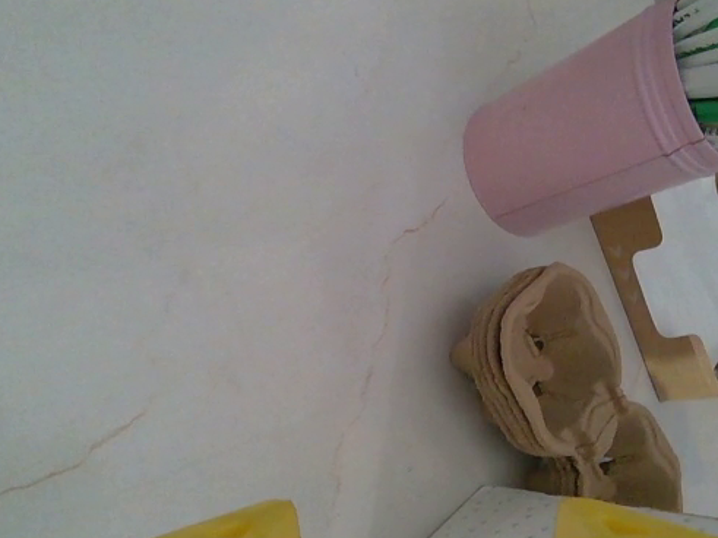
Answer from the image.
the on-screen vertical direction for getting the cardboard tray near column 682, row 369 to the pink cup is up
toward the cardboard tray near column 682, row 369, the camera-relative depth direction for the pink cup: farther
